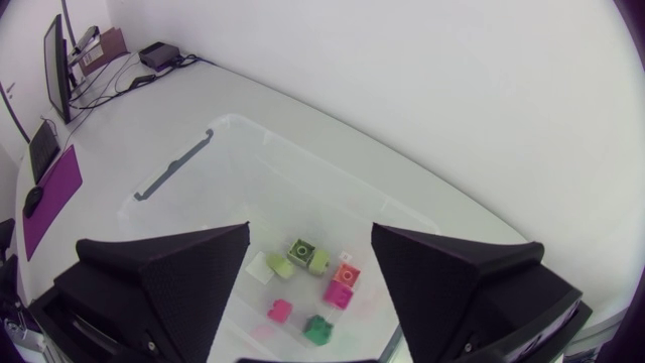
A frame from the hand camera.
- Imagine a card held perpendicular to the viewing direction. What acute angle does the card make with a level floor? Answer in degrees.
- About 35 degrees
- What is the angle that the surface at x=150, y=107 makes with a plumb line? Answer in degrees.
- About 90 degrees
